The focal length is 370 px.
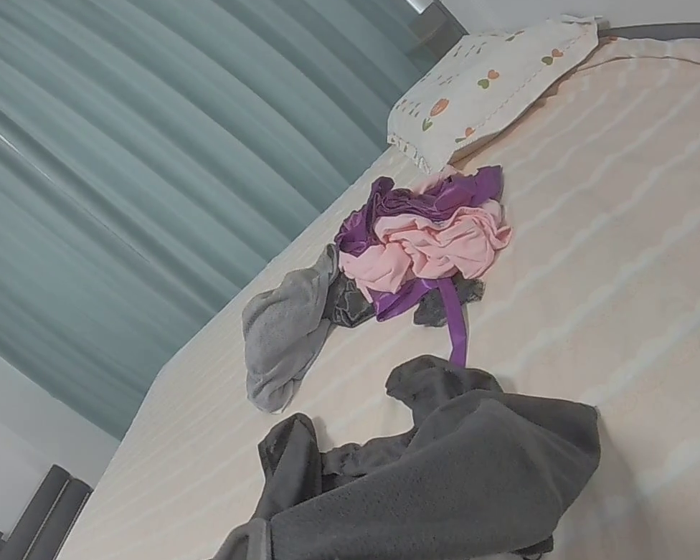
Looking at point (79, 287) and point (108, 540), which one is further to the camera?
point (79, 287)

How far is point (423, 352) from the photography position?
0.424 metres

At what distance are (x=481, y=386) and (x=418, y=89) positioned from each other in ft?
3.399

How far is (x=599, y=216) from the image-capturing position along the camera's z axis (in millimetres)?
366

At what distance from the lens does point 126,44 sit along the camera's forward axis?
1324 mm

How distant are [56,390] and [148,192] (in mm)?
1909

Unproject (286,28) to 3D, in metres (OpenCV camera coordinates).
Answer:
(-0.213, -1.047, 1.398)

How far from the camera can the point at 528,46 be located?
64.7cm

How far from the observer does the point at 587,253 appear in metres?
0.346

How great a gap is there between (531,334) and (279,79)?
153.1 cm

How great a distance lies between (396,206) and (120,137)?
1584 mm

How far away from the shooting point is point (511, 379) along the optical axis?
1.024ft

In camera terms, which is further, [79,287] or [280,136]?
[79,287]

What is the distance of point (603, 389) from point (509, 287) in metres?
0.167

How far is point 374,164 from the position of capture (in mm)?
1294

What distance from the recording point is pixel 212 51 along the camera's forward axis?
1.398 m

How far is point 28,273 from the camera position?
1.768 m

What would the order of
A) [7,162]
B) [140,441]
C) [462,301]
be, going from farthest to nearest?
[7,162] > [140,441] > [462,301]

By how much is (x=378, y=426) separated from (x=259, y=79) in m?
1.543

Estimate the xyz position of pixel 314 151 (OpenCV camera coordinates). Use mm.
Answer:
(-143, -571, 1638)

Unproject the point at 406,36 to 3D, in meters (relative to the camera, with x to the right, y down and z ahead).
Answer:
(0.270, -1.013, 1.459)

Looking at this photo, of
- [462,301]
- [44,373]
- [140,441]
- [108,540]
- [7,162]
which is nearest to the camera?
[462,301]
